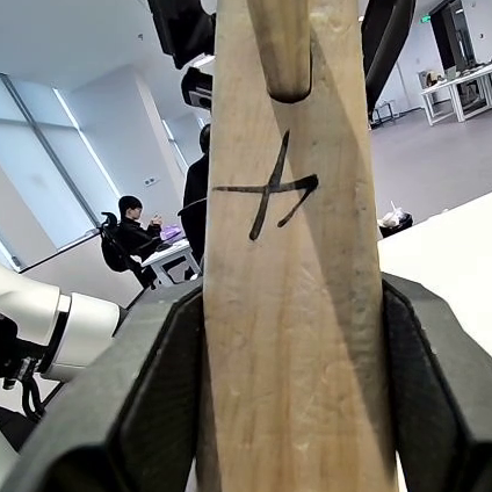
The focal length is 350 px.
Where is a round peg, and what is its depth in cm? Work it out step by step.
Position in the image: (279, 28)
Edges: (255, 37), (310, 33)
Size in pixels = sqrt((310 - 255)**2 + (37 - 33)**2) = 55 px
Real size ~ 1.3 cm
Depth = focal length * real size / size in pixels = 350 * 1.3 / 55 = 8.3 cm
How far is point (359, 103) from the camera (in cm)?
9.2
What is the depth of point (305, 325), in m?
0.081
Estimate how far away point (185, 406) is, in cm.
7.3
